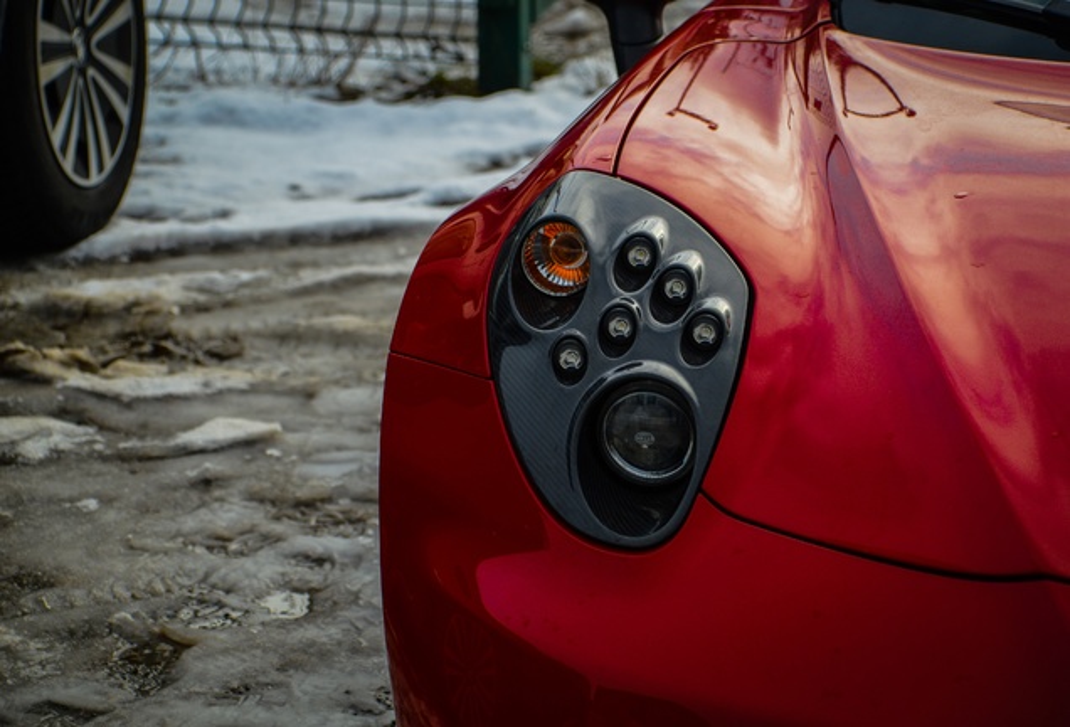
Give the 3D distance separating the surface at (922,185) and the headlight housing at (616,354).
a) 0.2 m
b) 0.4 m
b

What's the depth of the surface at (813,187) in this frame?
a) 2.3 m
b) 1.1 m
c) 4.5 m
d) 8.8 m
a

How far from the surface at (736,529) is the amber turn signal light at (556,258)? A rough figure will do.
0.4 m

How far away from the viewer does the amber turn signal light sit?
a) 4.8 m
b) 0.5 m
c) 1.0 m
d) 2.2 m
d

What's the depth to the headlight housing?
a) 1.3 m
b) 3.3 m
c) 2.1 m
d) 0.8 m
c

